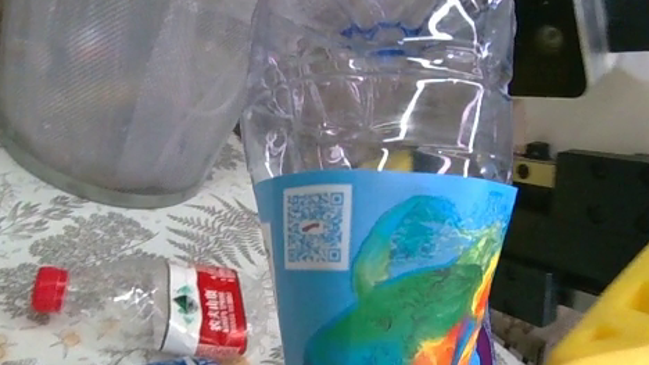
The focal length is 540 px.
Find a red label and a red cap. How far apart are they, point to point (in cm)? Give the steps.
Red label: at (225, 324), depth ≈ 42.2 cm
Red cap: at (49, 289), depth ≈ 36.3 cm
Difference across the image ≈ 11.1 cm
Depth difference = 42.2 - 36.3 = 5.9 cm
Straight-line distance = √(difference across the image² + depth difference²) = √(11.1² + 5.9²) = 12.6 cm
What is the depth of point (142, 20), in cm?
40.0
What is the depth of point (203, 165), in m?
0.556
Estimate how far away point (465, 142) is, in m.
0.077
